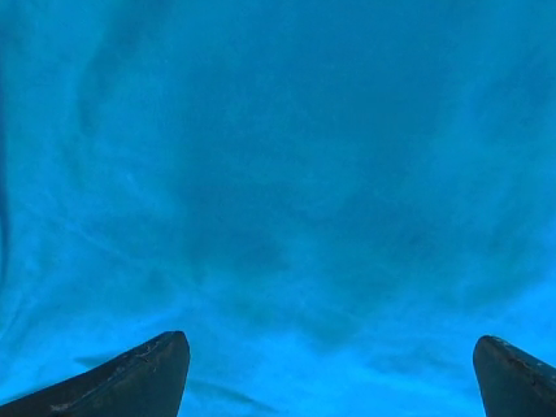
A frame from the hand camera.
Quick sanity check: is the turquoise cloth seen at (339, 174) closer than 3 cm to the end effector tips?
no

